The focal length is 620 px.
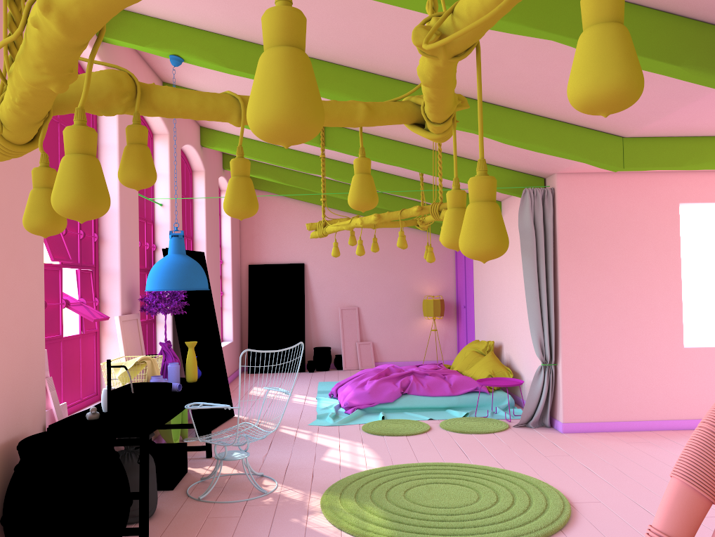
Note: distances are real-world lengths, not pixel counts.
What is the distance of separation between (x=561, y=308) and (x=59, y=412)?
5.16 meters

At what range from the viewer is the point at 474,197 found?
127cm

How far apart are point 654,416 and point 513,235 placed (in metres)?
3.02

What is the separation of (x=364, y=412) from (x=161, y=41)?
203 inches

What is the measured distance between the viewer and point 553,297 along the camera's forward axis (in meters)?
7.04

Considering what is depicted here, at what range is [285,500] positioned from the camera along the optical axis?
495 centimetres

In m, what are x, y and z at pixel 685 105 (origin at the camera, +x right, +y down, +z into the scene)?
(2.33, -1.16, 4.44)

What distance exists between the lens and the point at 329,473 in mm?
5659

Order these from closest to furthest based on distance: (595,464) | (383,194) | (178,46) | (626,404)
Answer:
(178,46)
(595,464)
(626,404)
(383,194)

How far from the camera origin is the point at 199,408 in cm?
482

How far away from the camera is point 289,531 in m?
4.31

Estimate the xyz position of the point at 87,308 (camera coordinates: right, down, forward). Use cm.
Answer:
(-228, 34, 525)

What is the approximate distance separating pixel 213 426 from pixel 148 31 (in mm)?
4511

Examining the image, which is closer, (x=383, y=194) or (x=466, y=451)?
(x=466, y=451)

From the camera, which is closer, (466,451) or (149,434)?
(149,434)

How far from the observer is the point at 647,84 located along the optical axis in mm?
4264

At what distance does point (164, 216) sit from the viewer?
7513 millimetres

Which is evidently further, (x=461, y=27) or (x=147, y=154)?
(x=147, y=154)

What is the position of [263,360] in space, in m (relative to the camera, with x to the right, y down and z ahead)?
(-1.88, 1.86, 12.48)

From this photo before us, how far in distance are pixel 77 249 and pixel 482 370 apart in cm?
564

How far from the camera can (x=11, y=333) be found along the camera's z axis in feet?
12.4

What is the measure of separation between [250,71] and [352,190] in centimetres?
366

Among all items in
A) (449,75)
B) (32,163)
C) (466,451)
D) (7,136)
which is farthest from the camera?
(466,451)
